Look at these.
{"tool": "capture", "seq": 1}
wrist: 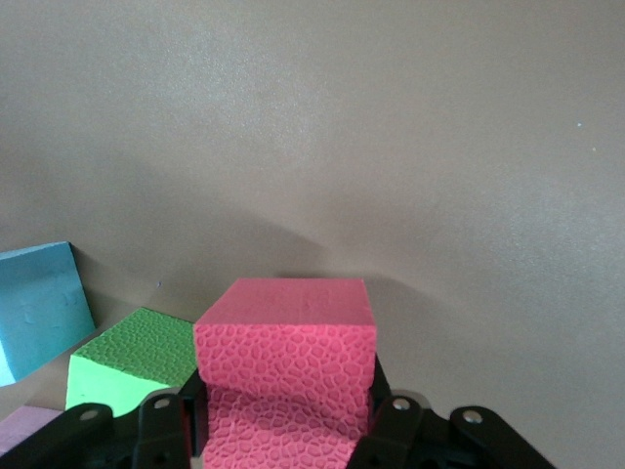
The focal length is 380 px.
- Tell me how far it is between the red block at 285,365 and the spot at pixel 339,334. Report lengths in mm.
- 21 mm
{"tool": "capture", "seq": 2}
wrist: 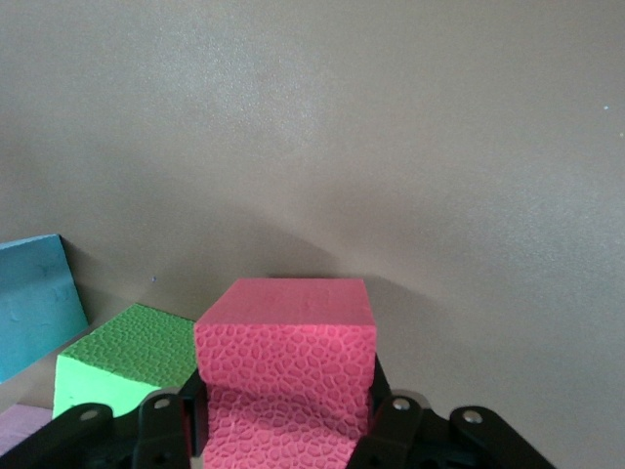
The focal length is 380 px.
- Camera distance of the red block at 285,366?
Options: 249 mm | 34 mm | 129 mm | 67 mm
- 129 mm
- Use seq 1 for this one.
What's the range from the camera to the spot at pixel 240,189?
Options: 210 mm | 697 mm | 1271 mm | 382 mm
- 210 mm
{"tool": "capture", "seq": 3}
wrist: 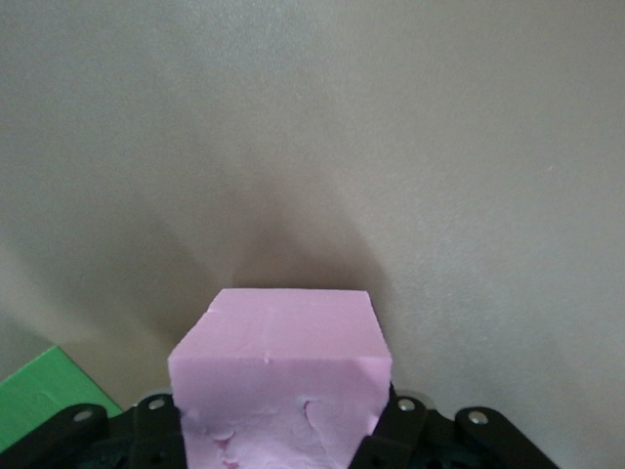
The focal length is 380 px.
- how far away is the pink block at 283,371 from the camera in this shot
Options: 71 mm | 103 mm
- 103 mm
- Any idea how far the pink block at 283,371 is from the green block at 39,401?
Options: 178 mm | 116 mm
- 116 mm
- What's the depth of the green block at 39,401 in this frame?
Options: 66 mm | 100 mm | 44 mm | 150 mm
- 150 mm
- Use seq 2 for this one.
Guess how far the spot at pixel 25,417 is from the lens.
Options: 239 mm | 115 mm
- 239 mm
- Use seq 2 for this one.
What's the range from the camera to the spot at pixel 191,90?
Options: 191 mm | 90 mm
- 191 mm
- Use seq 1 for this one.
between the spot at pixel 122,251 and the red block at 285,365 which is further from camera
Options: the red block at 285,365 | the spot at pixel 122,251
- the spot at pixel 122,251
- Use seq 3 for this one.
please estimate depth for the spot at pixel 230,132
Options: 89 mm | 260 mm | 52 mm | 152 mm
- 152 mm
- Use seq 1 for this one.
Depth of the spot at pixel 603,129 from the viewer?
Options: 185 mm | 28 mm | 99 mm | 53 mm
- 185 mm
